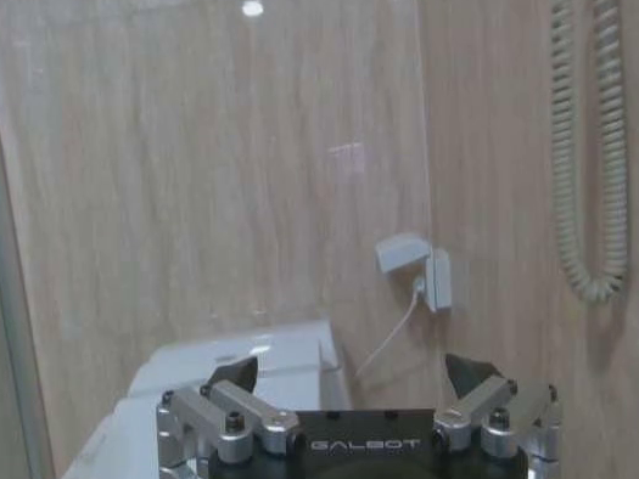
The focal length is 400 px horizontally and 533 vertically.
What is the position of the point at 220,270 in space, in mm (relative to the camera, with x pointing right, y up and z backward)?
(-213, -50, -864)

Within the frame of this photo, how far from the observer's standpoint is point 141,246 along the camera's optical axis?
2.842ft

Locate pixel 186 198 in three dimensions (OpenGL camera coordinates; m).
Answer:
(-0.283, 0.066, -0.858)

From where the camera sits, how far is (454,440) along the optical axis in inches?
4.44

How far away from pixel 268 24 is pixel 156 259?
1.457 ft

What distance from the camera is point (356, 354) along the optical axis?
866mm

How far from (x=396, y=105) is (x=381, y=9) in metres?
0.149

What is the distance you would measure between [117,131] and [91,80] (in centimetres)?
9.3

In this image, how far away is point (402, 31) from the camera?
804 mm

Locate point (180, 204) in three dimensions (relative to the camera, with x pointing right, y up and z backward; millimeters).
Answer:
(-297, 56, -860)

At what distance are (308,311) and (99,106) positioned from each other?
551mm

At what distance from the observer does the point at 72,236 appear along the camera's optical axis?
0.873 m

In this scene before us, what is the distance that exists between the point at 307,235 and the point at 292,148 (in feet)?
0.462

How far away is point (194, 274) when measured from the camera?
86.8 cm

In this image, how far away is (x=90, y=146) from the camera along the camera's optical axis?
85.9 centimetres

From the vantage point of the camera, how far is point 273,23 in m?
0.823

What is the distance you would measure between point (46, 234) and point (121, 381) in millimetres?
287

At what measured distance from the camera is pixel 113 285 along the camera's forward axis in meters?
0.873
